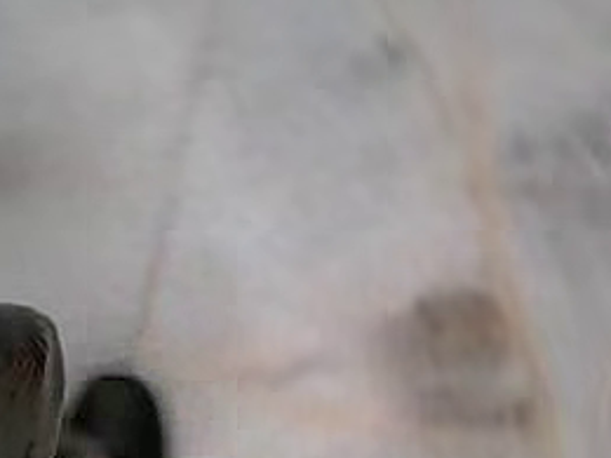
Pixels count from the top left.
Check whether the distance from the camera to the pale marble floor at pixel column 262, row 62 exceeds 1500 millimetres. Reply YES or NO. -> NO.
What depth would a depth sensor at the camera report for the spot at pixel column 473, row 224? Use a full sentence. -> The z-distance from the camera to the spot at pixel column 473, row 224 is 642 millimetres.
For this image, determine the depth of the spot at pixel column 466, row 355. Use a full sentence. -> Judging by eye, the spot at pixel column 466, row 355 is 636 millimetres from the camera.
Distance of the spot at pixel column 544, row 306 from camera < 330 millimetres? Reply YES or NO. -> NO.
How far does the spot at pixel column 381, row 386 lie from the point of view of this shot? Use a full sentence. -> The z-distance from the camera to the spot at pixel column 381, row 386 is 627 millimetres.
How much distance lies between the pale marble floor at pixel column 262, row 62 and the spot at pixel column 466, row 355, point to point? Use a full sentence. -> The distance separating the pale marble floor at pixel column 262, row 62 and the spot at pixel column 466, row 355 is roughly 234 millimetres.
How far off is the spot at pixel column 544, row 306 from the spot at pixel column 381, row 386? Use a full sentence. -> The distance of the spot at pixel column 381, row 386 from the spot at pixel column 544, row 306 is about 121 millimetres.
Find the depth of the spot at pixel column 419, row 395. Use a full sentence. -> The spot at pixel column 419, row 395 appears at a camera distance of 626 millimetres.
